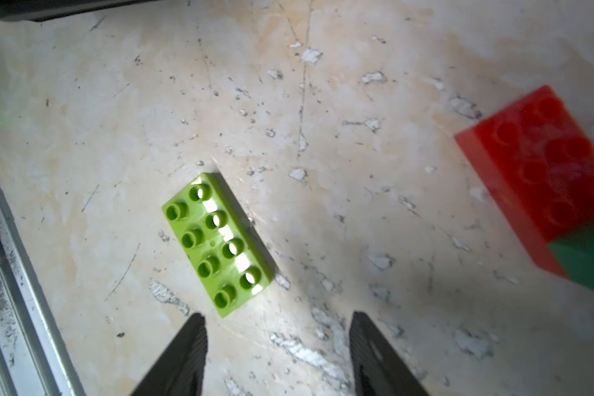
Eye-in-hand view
Question: If the robot kept only the right half of the image, would the red brick at (545, 176) still be visible?
1) no
2) yes
Answer: 2

Question: If the lime-green brick at (219, 245) is dragged toward the red brick at (545, 176), which side of the lime-green brick at (219, 245) leads, left or right?
1) right
2) left
Answer: 1

